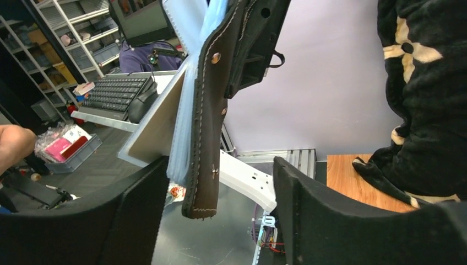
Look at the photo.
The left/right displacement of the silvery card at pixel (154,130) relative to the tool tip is 1.4 inches left.
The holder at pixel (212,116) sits 1.5 inches from the gripper's fingertips.
